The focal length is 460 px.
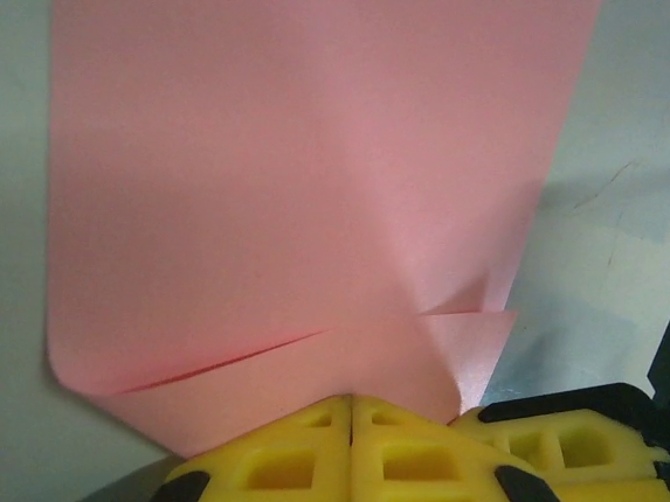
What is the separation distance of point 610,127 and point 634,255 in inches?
2.72

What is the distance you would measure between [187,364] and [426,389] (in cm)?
6.2

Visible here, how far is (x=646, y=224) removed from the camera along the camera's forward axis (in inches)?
6.71

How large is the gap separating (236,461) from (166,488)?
0.01 m

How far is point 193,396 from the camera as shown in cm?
7.0

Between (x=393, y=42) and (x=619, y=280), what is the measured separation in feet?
0.48

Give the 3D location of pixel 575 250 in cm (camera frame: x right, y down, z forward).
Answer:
(7.4, 0.0, 13.9)

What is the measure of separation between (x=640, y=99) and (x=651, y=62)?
10 mm

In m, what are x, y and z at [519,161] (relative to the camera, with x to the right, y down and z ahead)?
(0.043, -0.021, 0.105)

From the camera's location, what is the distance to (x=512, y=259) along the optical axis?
0.12 meters

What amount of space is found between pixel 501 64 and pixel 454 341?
0.06 m

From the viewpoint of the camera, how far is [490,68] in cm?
8.8

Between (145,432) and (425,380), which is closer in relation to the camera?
(145,432)

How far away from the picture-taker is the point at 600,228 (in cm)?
14.5

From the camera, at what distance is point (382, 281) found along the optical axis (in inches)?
3.49

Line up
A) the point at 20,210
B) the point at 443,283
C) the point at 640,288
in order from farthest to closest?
the point at 640,288 → the point at 443,283 → the point at 20,210

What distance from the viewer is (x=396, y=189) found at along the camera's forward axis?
83 mm

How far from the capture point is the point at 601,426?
100 millimetres

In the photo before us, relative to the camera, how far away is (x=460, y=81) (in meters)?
0.08

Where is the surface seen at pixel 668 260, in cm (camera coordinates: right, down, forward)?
(15.1, 0.5, 20.3)

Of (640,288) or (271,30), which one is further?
(640,288)

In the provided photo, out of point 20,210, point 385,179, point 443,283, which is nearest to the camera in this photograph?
point 20,210
